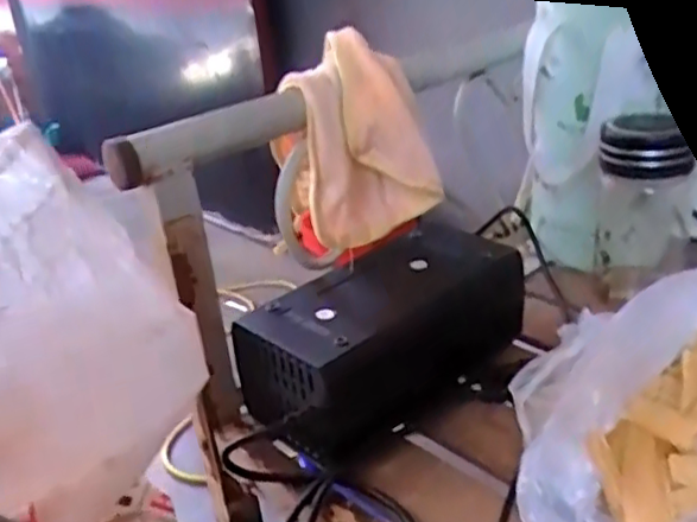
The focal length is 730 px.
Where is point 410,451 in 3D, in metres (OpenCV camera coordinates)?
(0.042, 0.130, 0.498)

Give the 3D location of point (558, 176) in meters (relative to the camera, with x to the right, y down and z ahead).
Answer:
(0.189, -0.076, 0.657)

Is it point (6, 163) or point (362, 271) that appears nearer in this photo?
point (6, 163)

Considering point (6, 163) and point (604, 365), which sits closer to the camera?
point (6, 163)

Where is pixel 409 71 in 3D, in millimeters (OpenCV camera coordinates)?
(45, -140, 541)

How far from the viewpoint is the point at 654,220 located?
0.61m

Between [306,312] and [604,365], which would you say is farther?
[306,312]

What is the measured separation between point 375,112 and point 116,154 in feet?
0.59

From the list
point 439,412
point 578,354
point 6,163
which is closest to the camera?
point 6,163

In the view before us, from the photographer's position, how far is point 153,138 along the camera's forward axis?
44.1 cm

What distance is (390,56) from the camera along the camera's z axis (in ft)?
1.75

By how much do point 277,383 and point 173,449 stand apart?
681 mm

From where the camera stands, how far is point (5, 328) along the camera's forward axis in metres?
0.35

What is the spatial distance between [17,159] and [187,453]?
2.821 ft

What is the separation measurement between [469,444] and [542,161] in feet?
0.88

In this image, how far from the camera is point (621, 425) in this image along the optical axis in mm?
440

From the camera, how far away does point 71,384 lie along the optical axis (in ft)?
1.22

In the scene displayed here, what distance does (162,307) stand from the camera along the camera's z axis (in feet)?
1.22

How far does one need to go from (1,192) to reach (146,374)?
0.367 feet

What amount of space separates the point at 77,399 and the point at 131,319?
0.185 ft

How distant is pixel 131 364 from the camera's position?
0.37 meters

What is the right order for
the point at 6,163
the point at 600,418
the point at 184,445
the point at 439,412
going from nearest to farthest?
the point at 6,163 → the point at 600,418 → the point at 439,412 → the point at 184,445

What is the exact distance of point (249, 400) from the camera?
1.770 feet
